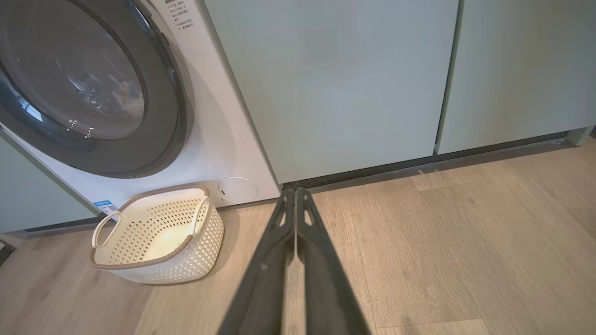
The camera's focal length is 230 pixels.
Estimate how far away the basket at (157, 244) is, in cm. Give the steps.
Actual size: about 25.2 cm
Opposite edges: (153, 191), (160, 283)
Size in pixels = sqrt((160 - 153)^2 + (283 - 191)^2) = 92 px
Distance from the camera = focal length * actual size / size in pixels = 230 * 25.2 / 92 = 63.0 cm
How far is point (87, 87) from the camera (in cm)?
47.3
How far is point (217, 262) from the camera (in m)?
0.59
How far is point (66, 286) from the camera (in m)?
0.67
